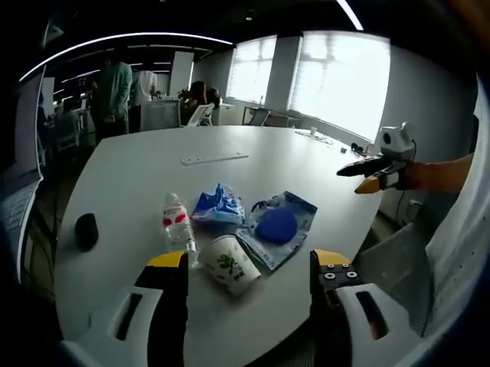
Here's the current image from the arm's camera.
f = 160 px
Question: Measure the width of the blue crumpled packet at x=219, y=206 from the image. A rough figure will do.
Answer: Around 0.11 m across.

Question: From the camera's point of view, is the white flat strip at x=214, y=158 or the blue disc at x=276, y=225 farther away?
Answer: The white flat strip is further away.

Question: Between the blue crumpled packet at x=219, y=206 and the paper cup at x=230, y=263, which is further from where the shot was taken?
Answer: The blue crumpled packet lies farther out.

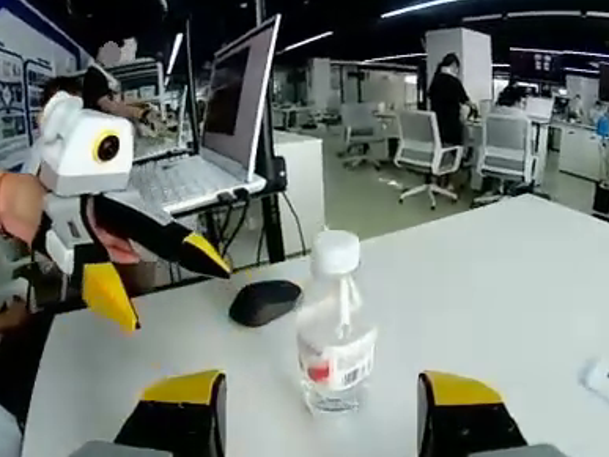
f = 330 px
Question: From the camera's point of view, is the laptop at x=224, y=118 or the black mouse at x=265, y=304 farther away?
Answer: The laptop is further away.

Question: Between the bottle at x=337, y=341 and the table at x=549, y=284, which is further from where the shot was taken?
Answer: The table lies farther out.

